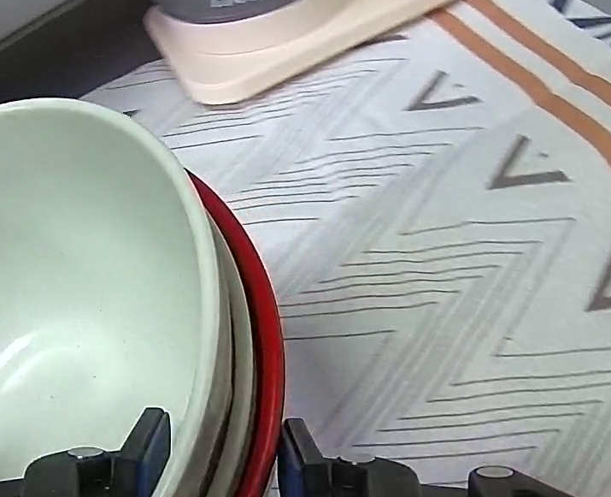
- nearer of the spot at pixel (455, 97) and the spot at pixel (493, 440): The spot at pixel (493, 440).
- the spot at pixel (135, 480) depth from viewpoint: 96 millimetres.
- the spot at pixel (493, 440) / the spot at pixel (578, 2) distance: 320 millimetres.
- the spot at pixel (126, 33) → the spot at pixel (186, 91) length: 110 millimetres.
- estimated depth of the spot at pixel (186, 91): 431 millimetres.
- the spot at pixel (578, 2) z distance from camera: 404 millimetres.
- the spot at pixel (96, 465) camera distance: 94 millimetres.
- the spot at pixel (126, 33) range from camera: 490 millimetres.
